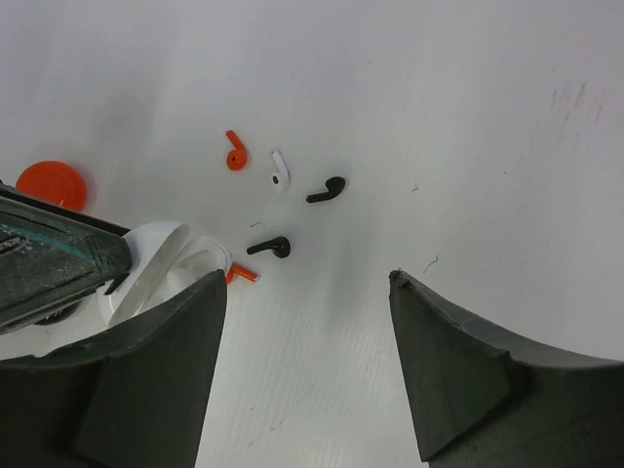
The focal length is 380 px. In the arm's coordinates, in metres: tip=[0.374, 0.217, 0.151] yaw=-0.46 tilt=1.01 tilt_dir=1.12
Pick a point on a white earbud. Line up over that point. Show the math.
White earbud: pixel (280, 179)
Where the gripper would land: (311, 279)
Gap right in the image ≈ -0.024 m
Gap up in the image ≈ 0.075 m
Image right, in the arm's axes = (cos(yaw), sin(yaw)) = (cos(-0.46), sin(-0.46)) = (0.896, -0.444)
Image up, in the arm's axes = (-sin(yaw), cos(yaw)) = (0.444, 0.896)
Move = gap right × image right + gap up × image up = -0.024 × (0.896, -0.444) + 0.075 × (0.444, 0.896) = (0.012, 0.078) m
Target = tip + move = (0.374, 0.217) + (0.012, 0.078) = (0.386, 0.295) m
Distance to move = √(0.012² + 0.078²) = 0.079 m
Already lined up (within 0.02 m)? 0.079 ≥ 0.02, so no
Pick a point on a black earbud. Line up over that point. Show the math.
Black earbud: pixel (334, 184)
Where the gripper would land: (311, 279)
Gap right in the image ≈ 0.018 m
Gap up in the image ≈ 0.070 m
Image right, in the arm's axes = (cos(yaw), sin(yaw)) = (cos(-0.46), sin(-0.46)) = (0.896, -0.444)
Image up, in the arm's axes = (-sin(yaw), cos(yaw)) = (0.444, 0.896)
Move = gap right × image right + gap up × image up = 0.018 × (0.896, -0.444) + 0.070 × (0.444, 0.896) = (0.047, 0.055) m
Target = tip + move = (0.374, 0.217) + (0.047, 0.055) = (0.421, 0.272) m
Distance to move = √(0.047² + 0.055²) = 0.072 m
Already lined up (within 0.02 m)? 0.072 ≥ 0.02, so no
